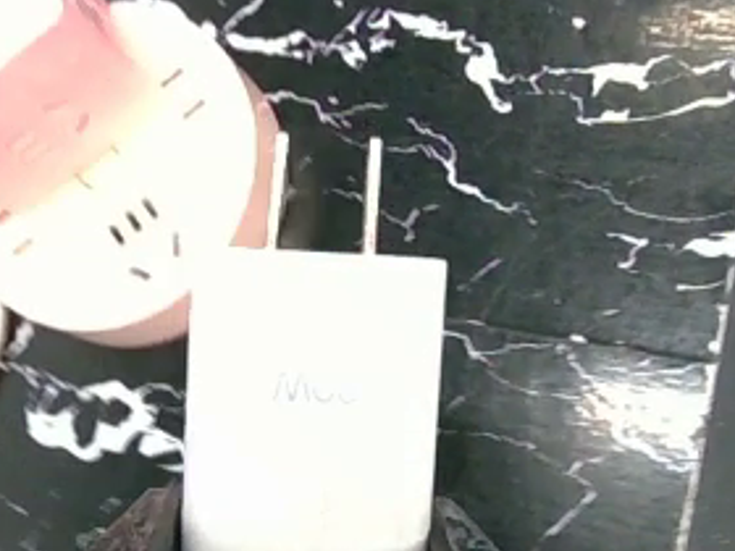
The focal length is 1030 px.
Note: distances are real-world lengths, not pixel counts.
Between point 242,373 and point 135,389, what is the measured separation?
19.9cm

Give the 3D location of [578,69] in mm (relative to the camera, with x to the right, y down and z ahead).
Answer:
(61, -59, 306)

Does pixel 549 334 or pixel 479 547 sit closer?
pixel 479 547

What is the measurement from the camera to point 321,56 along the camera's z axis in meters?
0.327

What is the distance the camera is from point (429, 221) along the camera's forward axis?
306mm

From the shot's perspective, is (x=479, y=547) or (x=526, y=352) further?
(x=526, y=352)

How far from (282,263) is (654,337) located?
0.182 meters

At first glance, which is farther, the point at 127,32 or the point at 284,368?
the point at 127,32

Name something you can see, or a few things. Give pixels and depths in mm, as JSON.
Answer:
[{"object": "white plug", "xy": [316, 426], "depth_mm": 127}, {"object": "pink socket block", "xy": [45, 137], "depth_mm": 278}]

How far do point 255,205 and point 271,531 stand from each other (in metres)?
0.178

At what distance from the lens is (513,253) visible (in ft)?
0.978

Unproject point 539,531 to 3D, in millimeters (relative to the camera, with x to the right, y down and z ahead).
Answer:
(47, 71, 278)

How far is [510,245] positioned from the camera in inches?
11.76

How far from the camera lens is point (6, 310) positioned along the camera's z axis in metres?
0.331

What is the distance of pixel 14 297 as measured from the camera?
0.300 m

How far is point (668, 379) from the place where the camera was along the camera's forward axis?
0.280 metres

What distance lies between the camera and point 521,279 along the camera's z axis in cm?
29.6

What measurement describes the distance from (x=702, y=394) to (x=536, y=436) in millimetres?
45
